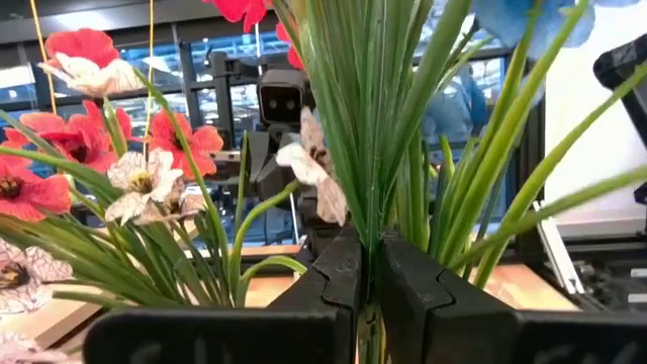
Along the optical axis, the surface at x=595, y=285 is offset behind the surface at x=418, y=273 by 441 mm.
Along the optical axis, the surface at x=20, y=31 is offset behind the surface at x=562, y=325 by 2805 mm.
Along the optical axis, the surface at x=280, y=178 is offset behind the surface at x=365, y=120 by 197 mm.
The surface at x=389, y=276 has a depth from the camera of 80 mm.
